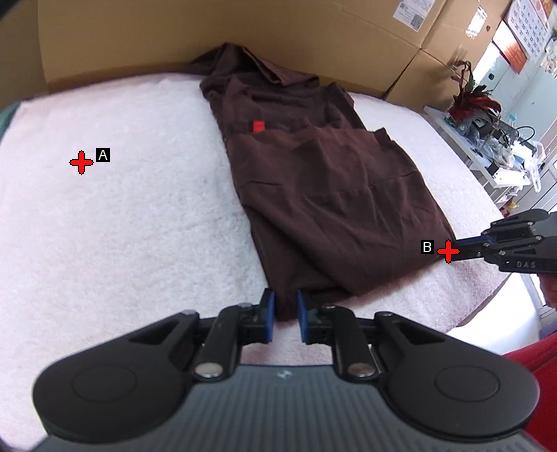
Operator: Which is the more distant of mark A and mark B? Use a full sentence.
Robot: Comparing how far mark A and mark B are from the camera, the farther is mark B.
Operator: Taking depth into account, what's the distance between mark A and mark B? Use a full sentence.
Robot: The direct distance between mark A and mark B works out to 39.6 cm.
